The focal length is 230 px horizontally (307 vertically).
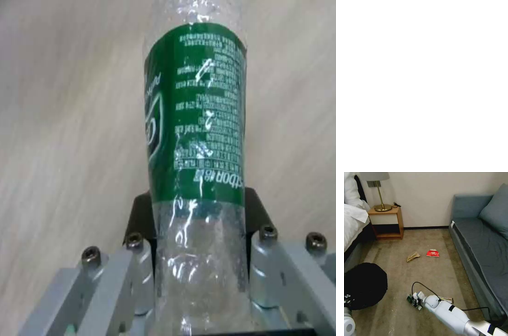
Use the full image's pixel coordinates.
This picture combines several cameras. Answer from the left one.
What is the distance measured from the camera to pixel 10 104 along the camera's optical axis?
0.858 ft

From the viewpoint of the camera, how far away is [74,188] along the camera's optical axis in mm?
214

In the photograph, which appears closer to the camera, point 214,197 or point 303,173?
point 214,197

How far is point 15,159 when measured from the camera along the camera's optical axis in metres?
0.233

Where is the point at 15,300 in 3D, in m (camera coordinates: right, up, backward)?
(-0.120, -0.078, -0.183)

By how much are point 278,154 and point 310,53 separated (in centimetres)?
11.0

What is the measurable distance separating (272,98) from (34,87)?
26.2cm

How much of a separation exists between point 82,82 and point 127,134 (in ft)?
0.264

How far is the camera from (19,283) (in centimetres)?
18.7

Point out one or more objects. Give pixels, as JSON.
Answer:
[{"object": "green label", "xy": [196, 126]}]

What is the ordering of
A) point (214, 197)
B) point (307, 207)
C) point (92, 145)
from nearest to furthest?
1. point (214, 197)
2. point (307, 207)
3. point (92, 145)

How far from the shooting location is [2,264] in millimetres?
194

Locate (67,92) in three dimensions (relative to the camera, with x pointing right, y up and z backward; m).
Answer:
(-0.112, 0.064, -0.259)

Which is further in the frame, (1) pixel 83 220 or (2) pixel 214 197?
(1) pixel 83 220

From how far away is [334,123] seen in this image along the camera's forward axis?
21.1 cm

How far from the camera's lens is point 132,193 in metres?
0.206

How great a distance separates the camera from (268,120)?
0.220m

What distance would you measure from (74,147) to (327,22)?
30.3 cm
